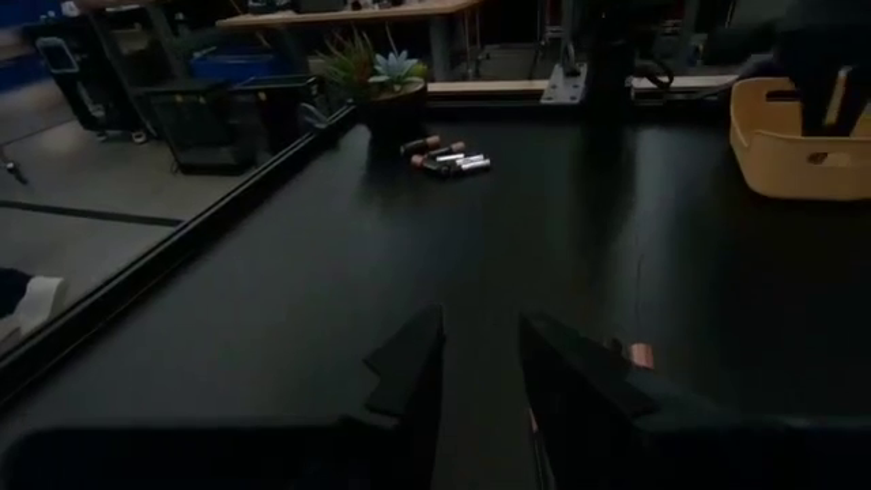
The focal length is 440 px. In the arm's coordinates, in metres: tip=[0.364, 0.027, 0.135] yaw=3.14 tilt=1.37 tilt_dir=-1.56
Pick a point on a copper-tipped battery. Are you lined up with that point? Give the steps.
Copper-tipped battery: pixel (428, 143)
Where the gripper would land if lowered straight down: below the image
Offset right in the image: about -0.029 m
Offset up in the image: about 0.436 m
Image right, in the arm's axes = (cos(yaw), sin(yaw)) = (cos(3.14), sin(3.14)) = (-1.000, 0.002)
Image up, in the arm's axes = (-sin(yaw), cos(yaw)) = (-0.002, -1.000)
Move = offset right * image right + offset up * image up = -0.029 * (-1.000, 0.002) + 0.436 * (-0.002, -1.000) = (0.028, -0.436) m
Goal = tip + move = (0.364, 0.027) + (0.028, -0.436) = (0.392, -0.409) m
Length of the move = sqrt(0.028^2 + (-0.436)^2) = 0.437 m
Lined up (within 0.02 m)? 0.437 >= 0.02, so no
